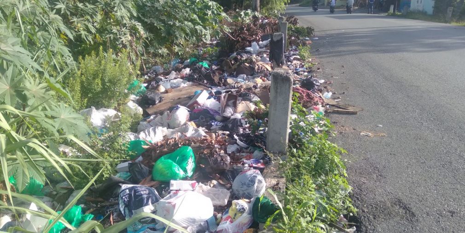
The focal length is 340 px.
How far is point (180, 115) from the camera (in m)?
4.602
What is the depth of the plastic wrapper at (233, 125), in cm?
439.8
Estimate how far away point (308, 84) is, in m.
5.934
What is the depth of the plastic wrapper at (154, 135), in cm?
421.9
